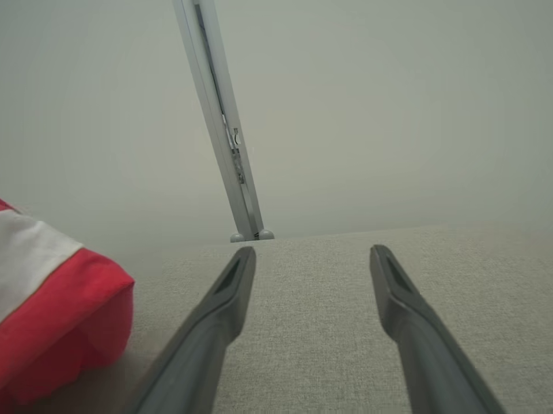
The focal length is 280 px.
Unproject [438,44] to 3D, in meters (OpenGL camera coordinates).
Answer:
(0.309, 0.313, -0.531)

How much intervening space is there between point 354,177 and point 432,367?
0.639 metres

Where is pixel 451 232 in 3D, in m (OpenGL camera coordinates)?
(0.254, -0.036, -0.386)

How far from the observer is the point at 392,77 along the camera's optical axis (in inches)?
22.44

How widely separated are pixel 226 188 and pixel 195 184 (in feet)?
0.256

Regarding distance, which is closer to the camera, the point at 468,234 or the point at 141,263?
the point at 468,234

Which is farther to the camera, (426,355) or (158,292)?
(158,292)

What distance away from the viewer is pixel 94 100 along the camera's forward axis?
2.293 ft

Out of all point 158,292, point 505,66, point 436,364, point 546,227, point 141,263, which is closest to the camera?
point 436,364

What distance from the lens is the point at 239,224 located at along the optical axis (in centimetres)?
77.9

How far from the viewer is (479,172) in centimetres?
60.5

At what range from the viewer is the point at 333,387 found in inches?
7.75

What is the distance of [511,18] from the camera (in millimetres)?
487

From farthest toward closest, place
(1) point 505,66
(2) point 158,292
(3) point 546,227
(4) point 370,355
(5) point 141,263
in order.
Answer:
(3) point 546,227
(1) point 505,66
(5) point 141,263
(2) point 158,292
(4) point 370,355

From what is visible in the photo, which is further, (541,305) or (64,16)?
(64,16)

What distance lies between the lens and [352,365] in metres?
0.211

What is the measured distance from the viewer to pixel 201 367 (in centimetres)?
6.4

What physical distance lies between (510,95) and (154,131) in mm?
771

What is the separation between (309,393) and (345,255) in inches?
7.84

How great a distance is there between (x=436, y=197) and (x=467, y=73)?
0.265m

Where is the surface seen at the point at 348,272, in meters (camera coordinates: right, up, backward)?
(0.084, -0.078, -0.325)

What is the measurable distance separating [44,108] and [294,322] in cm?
80.0

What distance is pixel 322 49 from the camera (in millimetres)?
578
